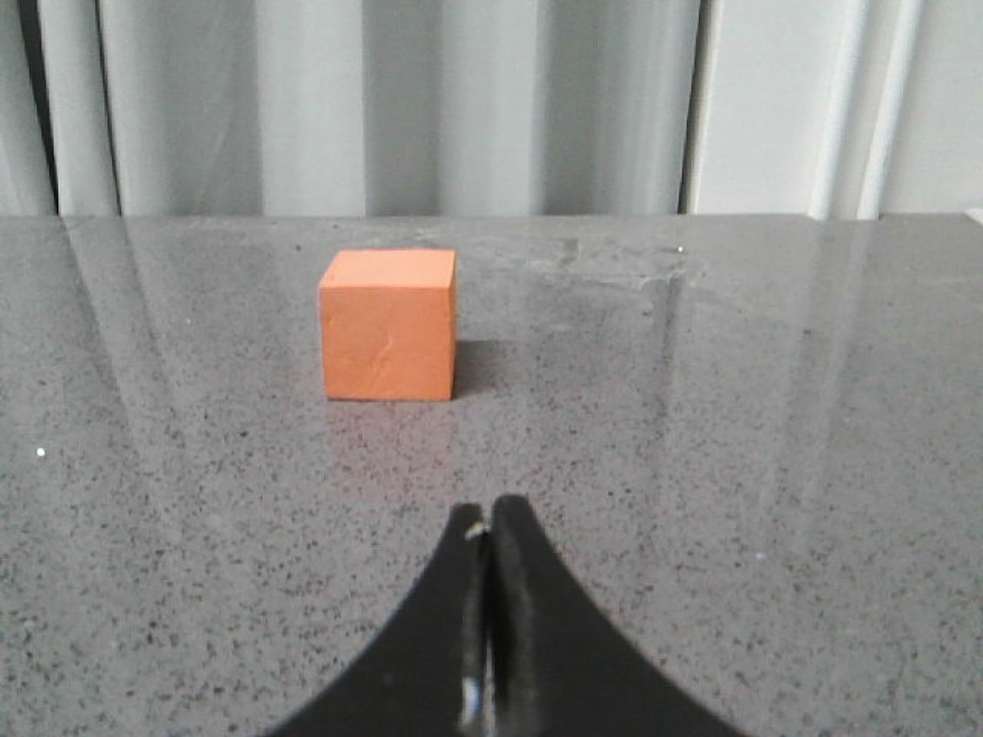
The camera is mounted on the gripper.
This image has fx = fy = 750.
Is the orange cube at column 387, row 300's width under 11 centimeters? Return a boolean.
true

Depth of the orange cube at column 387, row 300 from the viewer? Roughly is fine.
Its depth is about 35 centimeters.

